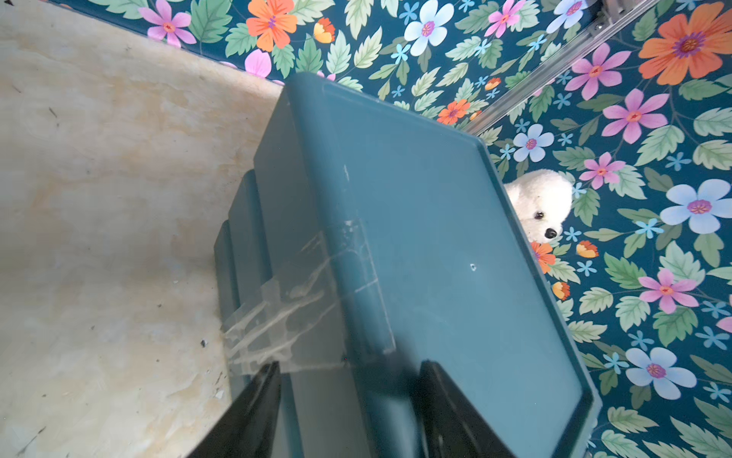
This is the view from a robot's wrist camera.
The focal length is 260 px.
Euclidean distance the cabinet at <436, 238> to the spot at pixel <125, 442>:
269mm
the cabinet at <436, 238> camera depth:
142mm
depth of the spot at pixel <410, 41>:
465mm
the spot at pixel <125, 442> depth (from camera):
193mm
